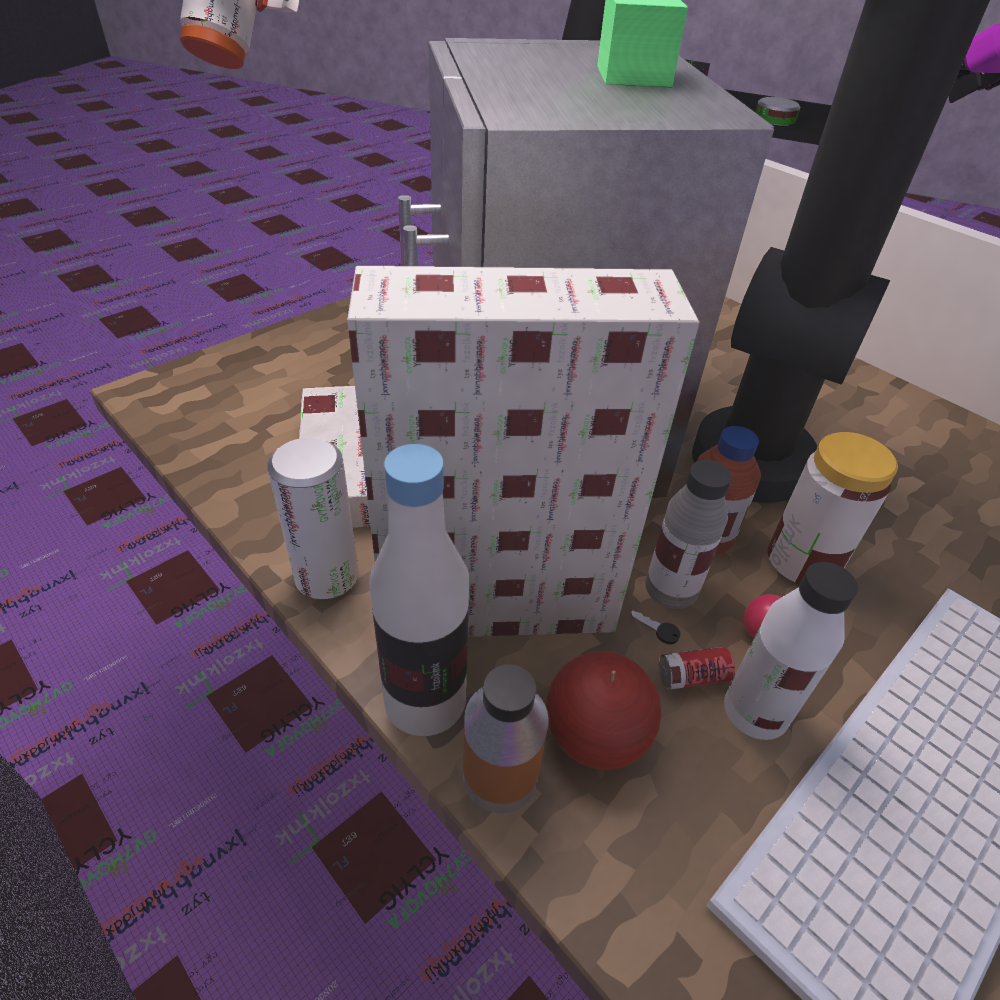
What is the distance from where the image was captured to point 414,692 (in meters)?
0.46

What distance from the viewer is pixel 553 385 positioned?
15.83 inches

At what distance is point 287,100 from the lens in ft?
11.54

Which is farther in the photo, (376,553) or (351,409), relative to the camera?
(351,409)

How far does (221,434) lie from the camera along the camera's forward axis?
73.0 centimetres

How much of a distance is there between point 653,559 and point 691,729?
0.14m

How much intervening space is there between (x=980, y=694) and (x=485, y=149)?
1.723 feet

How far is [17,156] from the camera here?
9.303 feet

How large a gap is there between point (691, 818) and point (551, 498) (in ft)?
0.76

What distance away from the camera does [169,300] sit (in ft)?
6.89

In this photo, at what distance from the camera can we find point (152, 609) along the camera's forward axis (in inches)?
51.67

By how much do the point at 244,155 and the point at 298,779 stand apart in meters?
2.74

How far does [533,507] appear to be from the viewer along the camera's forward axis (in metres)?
0.47

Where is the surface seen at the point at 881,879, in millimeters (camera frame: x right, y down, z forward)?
(234, 233, 437)

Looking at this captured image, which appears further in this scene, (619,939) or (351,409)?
(351,409)

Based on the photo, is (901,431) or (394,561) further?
(901,431)

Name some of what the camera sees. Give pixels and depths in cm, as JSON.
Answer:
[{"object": "bottle", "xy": [689, 536], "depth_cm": 53.8}, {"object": "jar", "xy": [218, 30], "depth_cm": 76.2}]

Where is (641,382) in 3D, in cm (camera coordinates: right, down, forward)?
(8.0, -6.7, 40.5)
